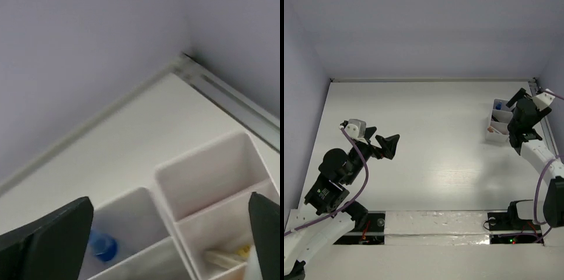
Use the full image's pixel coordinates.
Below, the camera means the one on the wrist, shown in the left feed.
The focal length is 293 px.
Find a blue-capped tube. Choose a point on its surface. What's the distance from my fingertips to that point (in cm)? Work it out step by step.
Where the fingertips would meet: pixel (170, 202), depth ≈ 14.9 cm
Blue-capped tube: pixel (101, 245), depth ≈ 26.1 cm
Ahead = object depth - fingertip depth = 26.1 - 14.9 = 11.2 cm
Right of the fingertips ≈ -6.5 cm
Down from the fingertips ≈ 5.3 cm
Distance = √(ahead² + right² + down²) = √(11.2² + (-6.5)² + 5.3²) = 14.0 cm
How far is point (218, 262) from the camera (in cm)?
32.0
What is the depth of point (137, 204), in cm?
26.9
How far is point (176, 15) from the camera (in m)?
0.51
